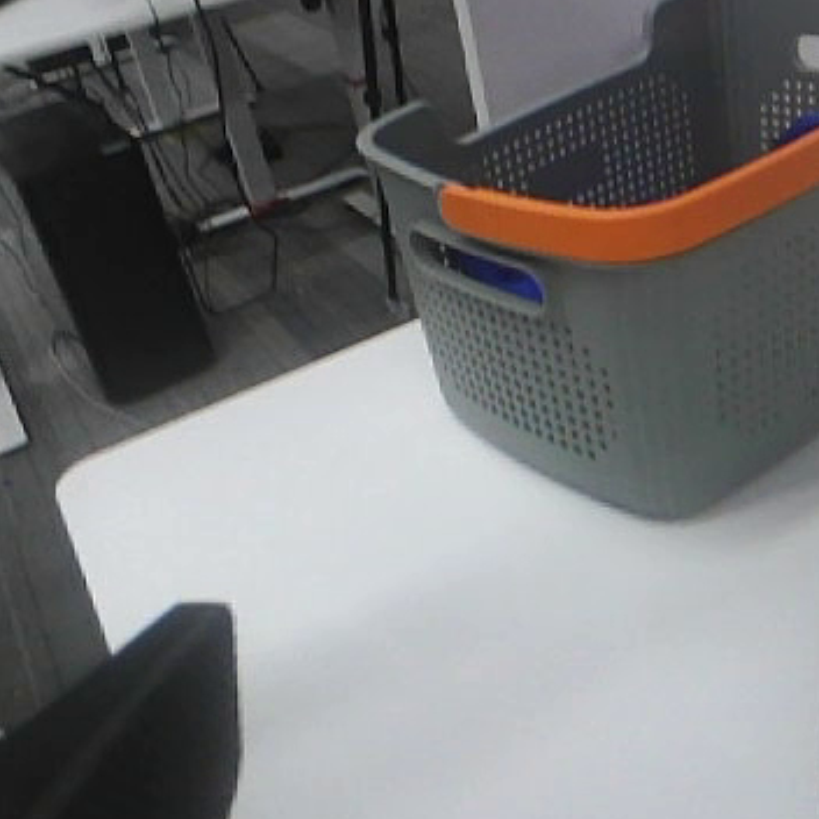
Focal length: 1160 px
Measured from the fingertips, the basket at x=661, y=285 is 438 millimetres away.
